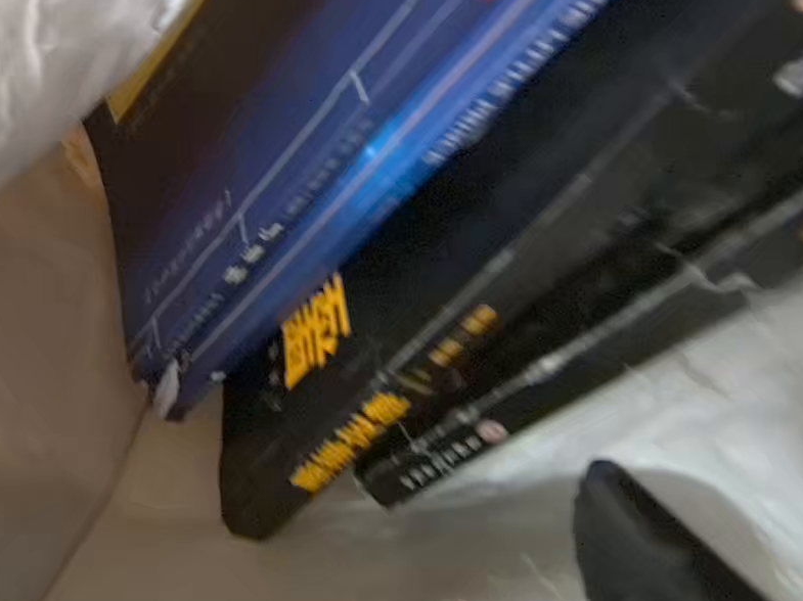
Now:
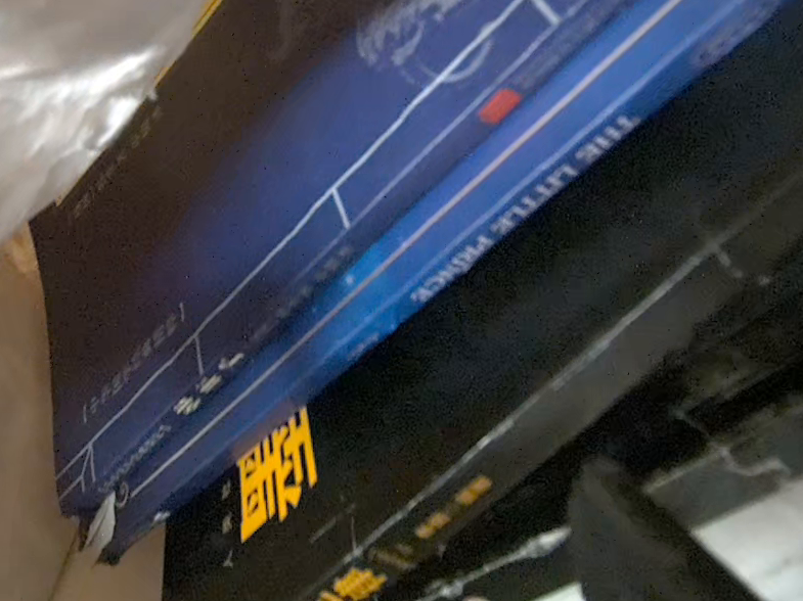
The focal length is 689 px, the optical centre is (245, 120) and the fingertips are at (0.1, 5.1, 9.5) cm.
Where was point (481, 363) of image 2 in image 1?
[485, 211]
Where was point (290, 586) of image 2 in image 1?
[325, 412]
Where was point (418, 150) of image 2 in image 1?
[424, 30]
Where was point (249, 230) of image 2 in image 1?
[282, 117]
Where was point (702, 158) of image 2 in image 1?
[674, 13]
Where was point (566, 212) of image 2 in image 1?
[560, 73]
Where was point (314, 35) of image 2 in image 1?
out of view
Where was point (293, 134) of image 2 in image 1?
[317, 30]
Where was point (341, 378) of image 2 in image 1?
[367, 240]
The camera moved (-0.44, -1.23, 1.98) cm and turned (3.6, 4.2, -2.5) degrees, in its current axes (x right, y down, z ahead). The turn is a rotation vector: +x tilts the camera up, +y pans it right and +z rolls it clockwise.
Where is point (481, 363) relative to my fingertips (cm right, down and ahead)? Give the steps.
In image 1: (485, 211)
Lens distortion: small, but non-square pixels can throw off triangulation
Depth ≈ 12.3 cm
Right of the camera ≈ 4.2 cm
Down from the camera ≈ 4.1 cm
Offset = (right, down, depth) − fingertips = (4.2, 4.1, 12.3) − (0.1, 5.1, 9.5) = (4.1, -1.0, 2.8) cm
Between the fingers? no
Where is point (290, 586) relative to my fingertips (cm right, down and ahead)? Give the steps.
In image 1: (325, 412)
Lens distortion: small
Corrected for the turn = (325, 412) rotated by (-3.6, -4.2, 2.5) degrees = (262, 465)
Parallax in y = 465 − 586 = -121 px
Pixels from centre = 465 − 120 = 345 px
Depth = (focal length × move down − pixels from centre × move ahead) / parallax = (689 × (-1.23) − 345 × 1.98) / (-121) = (-847.47 − 683.1) / (-121) = -1530.57 / (-121) = 12.6 cm
Right of the camera ≈ 0.8 cm
Down from the camera ≈ 8.0 cm
Offset = (right, down, depth) − fingertips = (0.8, 8.0, 12.6) − (0.1, 5.1, 9.5) = (0.7, 2.9, 3.1) cm
Between the fingers? no
